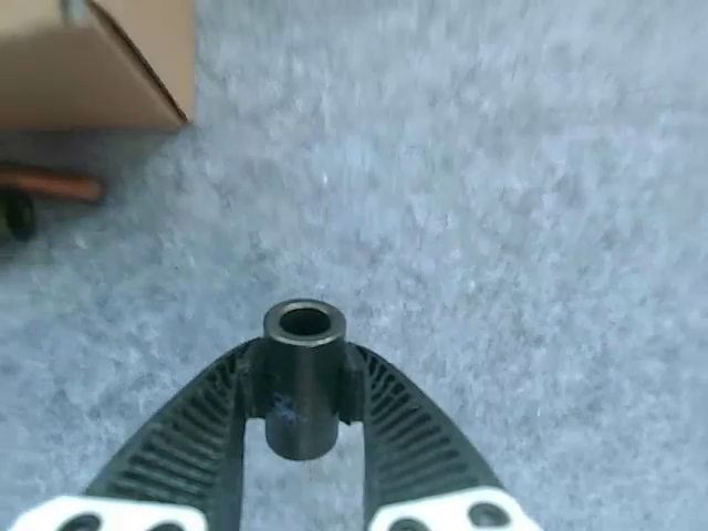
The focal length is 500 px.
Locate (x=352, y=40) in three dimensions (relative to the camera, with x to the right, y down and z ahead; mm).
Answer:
(-4, -83, 184)

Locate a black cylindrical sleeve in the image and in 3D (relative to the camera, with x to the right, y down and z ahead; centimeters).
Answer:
(302, 385), at (-1.3, 2.6, 10.9)

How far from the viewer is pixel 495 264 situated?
0.562ft

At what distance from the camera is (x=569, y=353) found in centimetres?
16.6

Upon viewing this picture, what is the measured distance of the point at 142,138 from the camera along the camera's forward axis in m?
0.182

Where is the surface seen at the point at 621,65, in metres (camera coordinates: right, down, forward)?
(0.092, -0.071, 0.179)

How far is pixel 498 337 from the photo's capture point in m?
0.168

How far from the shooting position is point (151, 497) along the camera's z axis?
0.253ft

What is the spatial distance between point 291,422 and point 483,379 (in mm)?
77

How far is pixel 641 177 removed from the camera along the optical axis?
0.174 m

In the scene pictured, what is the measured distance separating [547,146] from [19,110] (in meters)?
0.179

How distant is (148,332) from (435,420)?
0.116 m

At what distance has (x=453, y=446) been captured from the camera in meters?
0.089

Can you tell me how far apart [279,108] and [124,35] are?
6.0cm

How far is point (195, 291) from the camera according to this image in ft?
0.568
